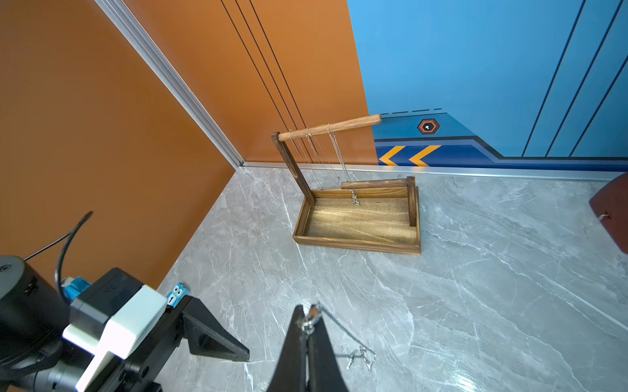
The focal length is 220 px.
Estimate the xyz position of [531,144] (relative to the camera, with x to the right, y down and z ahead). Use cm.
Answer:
(48.3, -9.3, 47.2)

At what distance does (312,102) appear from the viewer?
0.613 m

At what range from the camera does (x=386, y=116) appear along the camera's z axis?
555 mm

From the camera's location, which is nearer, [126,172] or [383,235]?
[383,235]

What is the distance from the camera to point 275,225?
68.4 centimetres

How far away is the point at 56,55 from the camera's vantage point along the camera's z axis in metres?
0.531

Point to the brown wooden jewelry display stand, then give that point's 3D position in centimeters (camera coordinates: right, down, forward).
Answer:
(357, 244), at (11.9, 11.5, 51.4)

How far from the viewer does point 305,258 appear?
575 millimetres

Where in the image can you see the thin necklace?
(360, 354)

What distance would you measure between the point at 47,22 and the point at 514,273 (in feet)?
3.654

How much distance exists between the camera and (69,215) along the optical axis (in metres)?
0.570

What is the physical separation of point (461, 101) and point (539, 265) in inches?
12.55

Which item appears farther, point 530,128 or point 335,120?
point 335,120

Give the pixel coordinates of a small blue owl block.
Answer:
(176, 294)

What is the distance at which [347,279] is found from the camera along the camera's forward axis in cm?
50.3

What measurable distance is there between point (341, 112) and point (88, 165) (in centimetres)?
69.9

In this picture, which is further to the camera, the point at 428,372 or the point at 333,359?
the point at 428,372

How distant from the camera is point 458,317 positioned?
0.389 metres

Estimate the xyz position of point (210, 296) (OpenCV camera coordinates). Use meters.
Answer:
(-0.270, 0.277, 0.619)

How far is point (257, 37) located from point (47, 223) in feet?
2.195
